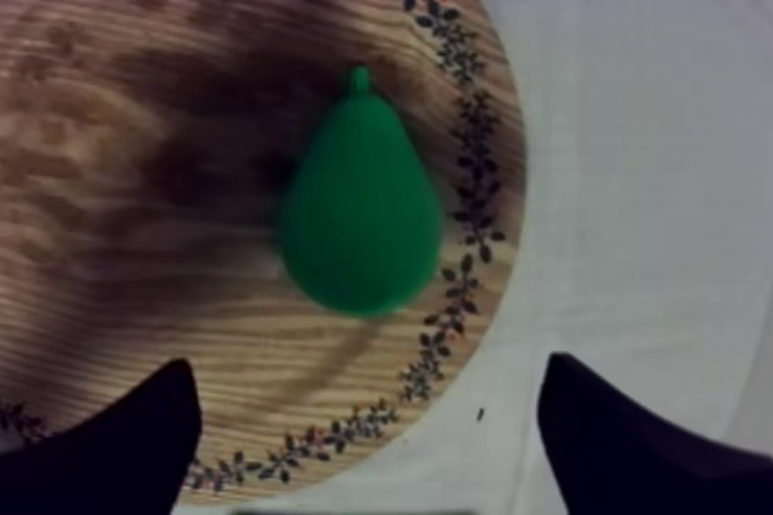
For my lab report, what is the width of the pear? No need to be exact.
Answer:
0.06 meters
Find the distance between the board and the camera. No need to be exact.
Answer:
0.20 meters
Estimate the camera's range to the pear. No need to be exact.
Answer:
0.18 meters
